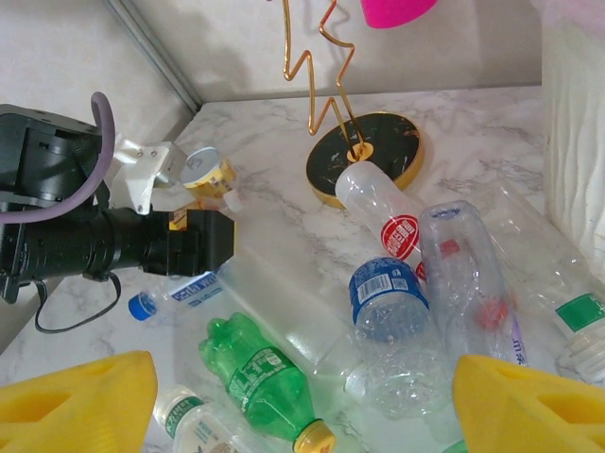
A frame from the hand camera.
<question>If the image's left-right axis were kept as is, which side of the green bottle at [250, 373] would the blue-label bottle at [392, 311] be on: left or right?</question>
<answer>right</answer>
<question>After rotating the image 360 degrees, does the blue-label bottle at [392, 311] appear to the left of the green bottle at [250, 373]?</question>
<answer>no</answer>
